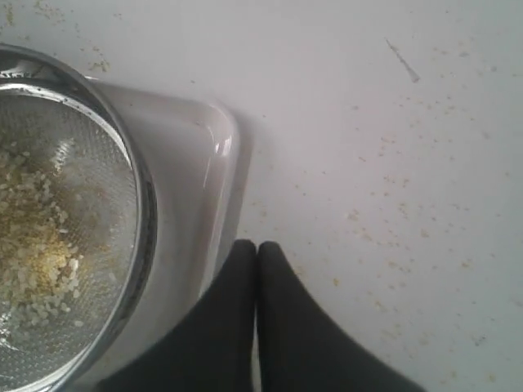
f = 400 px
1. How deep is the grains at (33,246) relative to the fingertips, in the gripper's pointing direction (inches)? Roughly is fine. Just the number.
4
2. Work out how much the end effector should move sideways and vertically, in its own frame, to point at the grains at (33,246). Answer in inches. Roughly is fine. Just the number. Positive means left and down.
+5, +2
